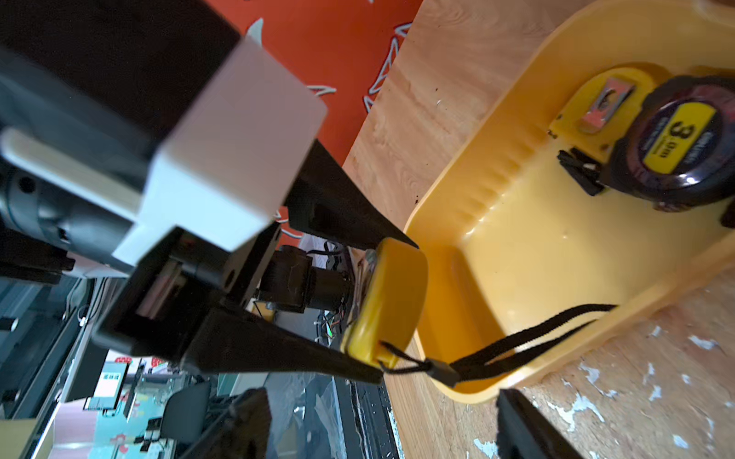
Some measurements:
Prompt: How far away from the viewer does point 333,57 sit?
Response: About 0.611 metres.

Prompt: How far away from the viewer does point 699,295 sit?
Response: About 0.156 metres.

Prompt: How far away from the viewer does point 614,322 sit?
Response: About 0.135 metres.

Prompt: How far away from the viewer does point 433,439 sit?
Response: About 0.291 metres.

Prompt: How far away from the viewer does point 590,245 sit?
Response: About 0.209 metres.

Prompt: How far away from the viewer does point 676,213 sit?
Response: About 0.172 metres.

